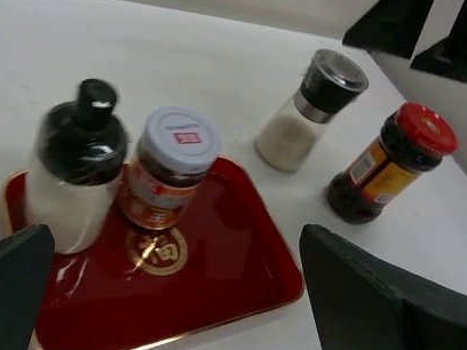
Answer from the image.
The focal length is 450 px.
Edge to edge, how wide is the red-capped jar located at (417, 138)? A rough figure will do. Reply in plain English. -> The breadth of the red-capped jar located at (417, 138) is about 2 inches.
Tell me the distance from the viewpoint to the red tray. A rough figure will do. Reply in plain English. -> The camera is separated from the red tray by 14 inches.
Q: distance between the red tray located at (142, 288) and the red-capped jar located at (417, 138)? A rough figure will do. Reply in plain English. -> Measured in 3D, the distance from the red tray located at (142, 288) to the red-capped jar located at (417, 138) is 11 inches.
The length of the red-capped jar located at (417, 138) is what? A rough figure will do. Reply in plain English. -> Physically, the red-capped jar located at (417, 138) is about 6 inches in length.
How much distance separates the camera from the red-capped jar located at (417, 138)? A rough figure will do. Reply in plain English. -> The distance from the camera to the red-capped jar located at (417, 138) is 16 inches.
